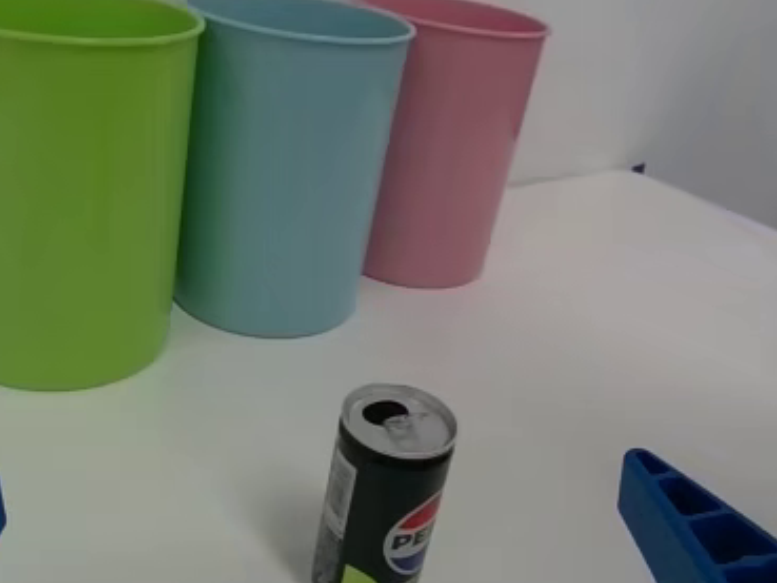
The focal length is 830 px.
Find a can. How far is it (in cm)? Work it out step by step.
Position in the image: (382, 501)
Endpoints: (324, 494), (435, 516)
Span in the image = √((435 − 324)² + (516 − 494)²) = 113 px
Physical span ≈ 5.1 cm
Depth = focal length × physical span ÷ span in the image = 830 × 5.1 ÷ 113 = 37.5 cm
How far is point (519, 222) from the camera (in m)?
0.876
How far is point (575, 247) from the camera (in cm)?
84.1
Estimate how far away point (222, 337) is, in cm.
60.1
